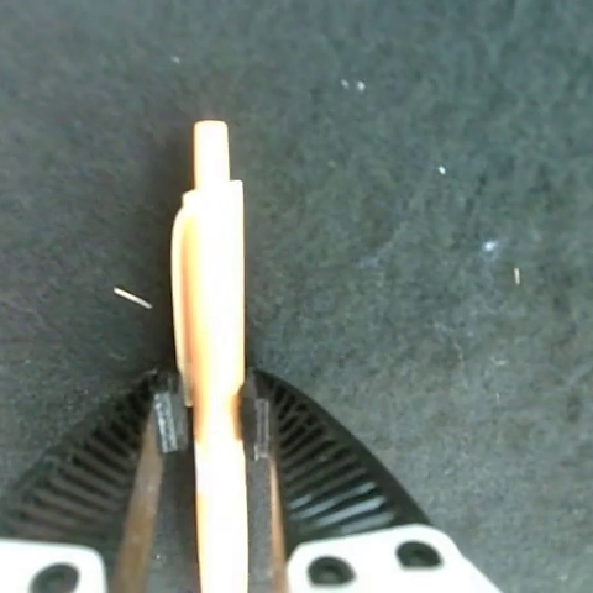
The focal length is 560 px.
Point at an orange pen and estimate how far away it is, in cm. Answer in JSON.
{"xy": [210, 271], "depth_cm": 10.3}
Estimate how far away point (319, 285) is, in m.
0.114
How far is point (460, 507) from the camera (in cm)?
13.8
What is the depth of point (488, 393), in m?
0.126
